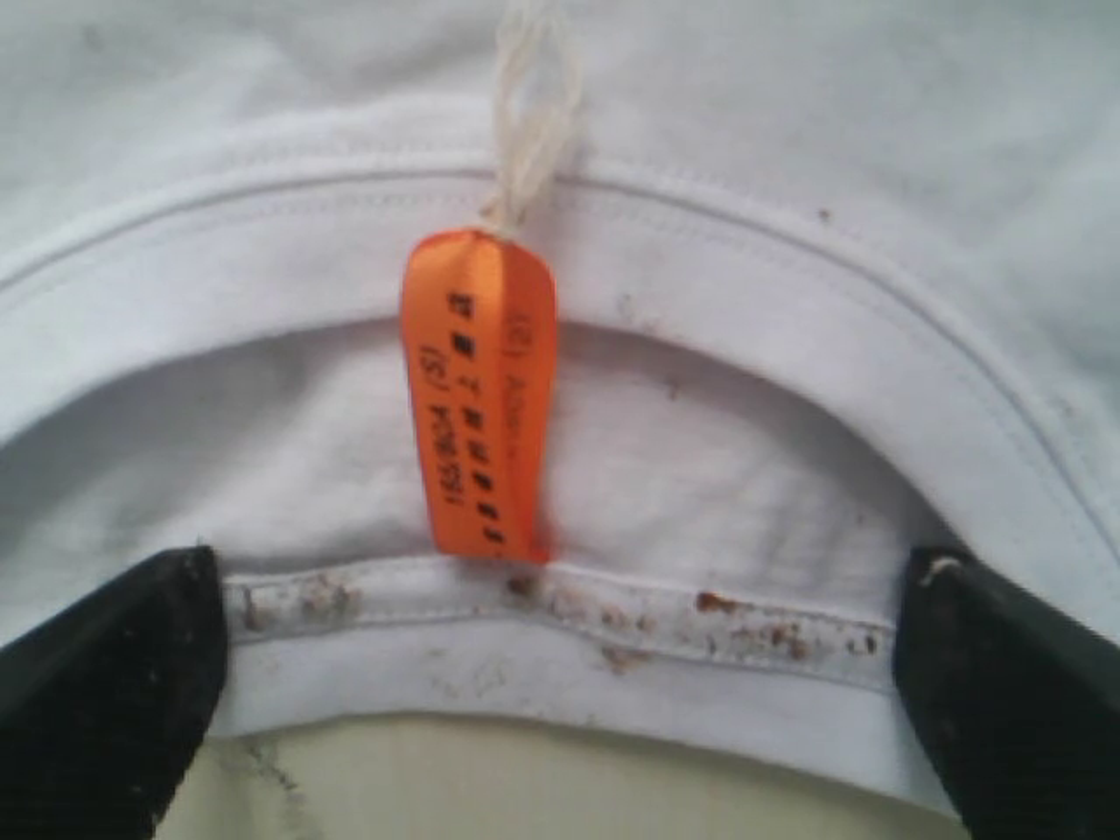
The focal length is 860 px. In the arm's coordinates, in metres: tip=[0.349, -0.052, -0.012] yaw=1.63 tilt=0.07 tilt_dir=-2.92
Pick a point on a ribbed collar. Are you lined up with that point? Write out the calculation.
Ribbed collar: pixel (578, 639)
Spot straight below the gripper: (569, 609)
Error right in the picture ≈ 0.001 m
Error up in the picture ≈ -0.005 m
Picture right, in the arm's axes = (cos(yaw), sin(yaw)) = (cos(1.63), sin(1.63)) = (-0.059, 0.998)
Picture up, in the arm's axes = (-sin(yaw), cos(yaw)) = (-0.998, -0.059)
Move = error right · picture right + error up · picture up = 0.001 · (-0.059, 0.998) + (-0.005) · (-0.998, -0.059) = (0.005, 0.001) m
Target = tip + move = (0.349, -0.052) + (0.005, 0.001) = (0.354, -0.051) m
Length of the move = √(0.005² + 0.001²) = 0.005 m
Lined up (within 0.02 m)? 0.005 < 0.02, so yes
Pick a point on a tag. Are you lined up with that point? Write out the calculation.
Tag: pixel (482, 394)
Spot straight below the gripper: (569, 609)
Error right in the picture ≈ -0.010 m
Error up in the picture ≈ 0.037 m
Picture right, in the arm's axes = (cos(yaw), sin(yaw)) = (cos(1.63), sin(1.63)) = (-0.059, 0.998)
Picture up, in the arm's axes = (-sin(yaw), cos(yaw)) = (-0.998, -0.059)
Move = error right · picture right + error up · picture up = -0.010 · (-0.059, 0.998) + 0.037 · (-0.998, -0.059) = (-0.036, -0.012) m
Target = tip + move = (0.349, -0.052) + (-0.036, -0.012) = (0.313, -0.064) m
Length of the move = √((-0.036)² + (-0.012)²) = 0.038 m
Lined up (within 0.02 m)? 0.038 ≥ 0.02, so no
